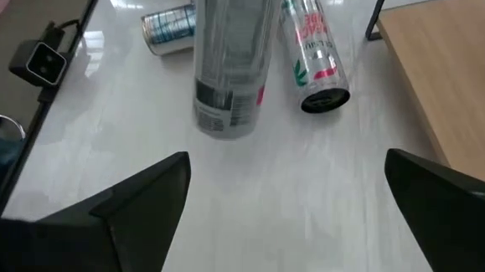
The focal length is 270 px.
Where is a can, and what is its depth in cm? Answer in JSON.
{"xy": [322, 83], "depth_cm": 27.7}
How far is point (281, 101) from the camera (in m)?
0.338
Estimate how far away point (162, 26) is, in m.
0.338
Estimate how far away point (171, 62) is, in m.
0.377
